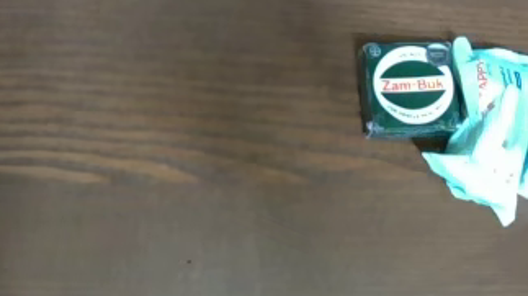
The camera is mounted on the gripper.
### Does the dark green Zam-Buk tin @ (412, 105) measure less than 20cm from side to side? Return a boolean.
true

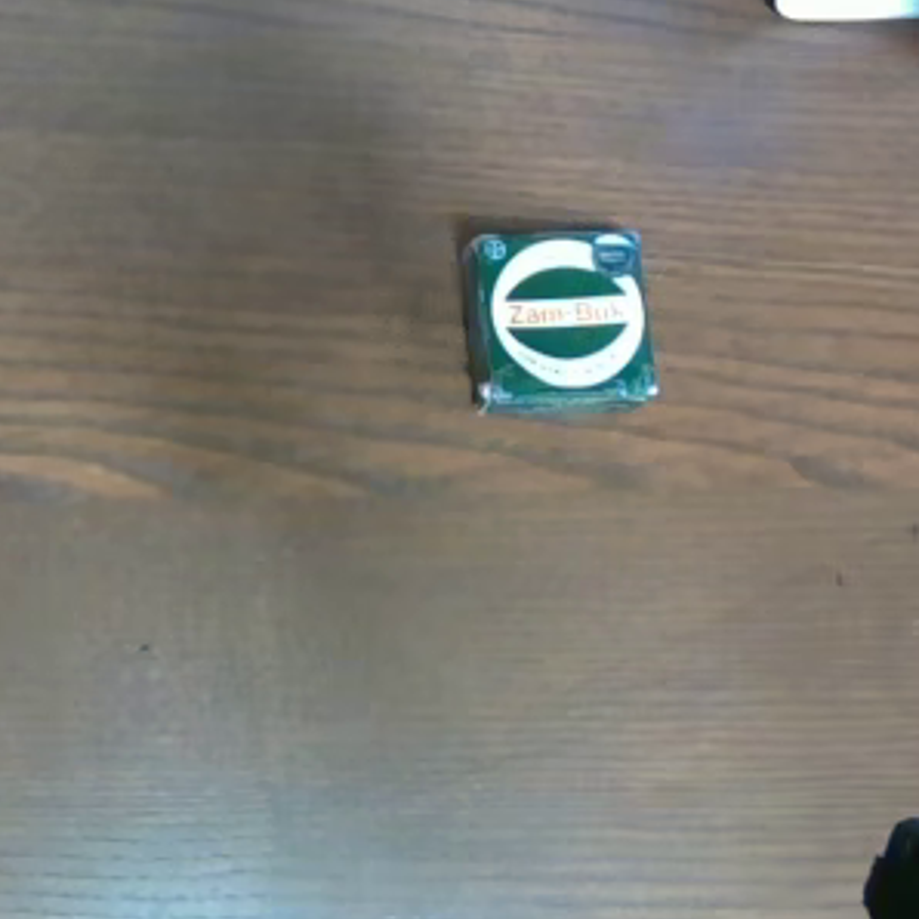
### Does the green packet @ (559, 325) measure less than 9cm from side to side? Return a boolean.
true

